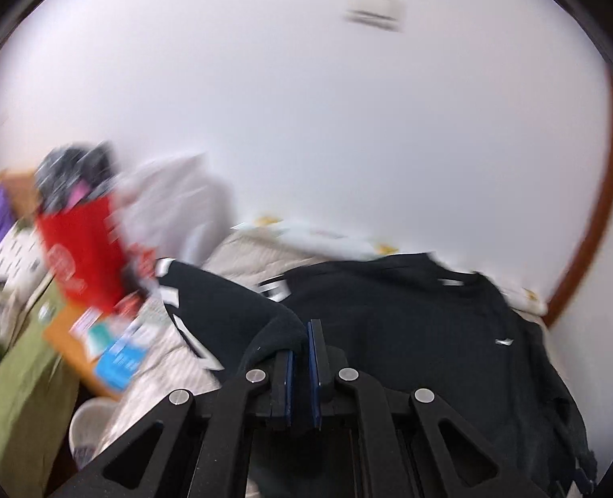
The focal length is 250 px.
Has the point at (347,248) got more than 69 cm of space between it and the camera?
No.
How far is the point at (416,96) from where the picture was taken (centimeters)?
Around 35.2 cm.
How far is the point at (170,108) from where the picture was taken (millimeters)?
Around 412 mm.
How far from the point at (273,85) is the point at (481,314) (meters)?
Around 0.613 m.
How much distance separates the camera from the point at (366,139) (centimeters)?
Around 41.1 cm.
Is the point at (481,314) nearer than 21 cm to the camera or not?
No.
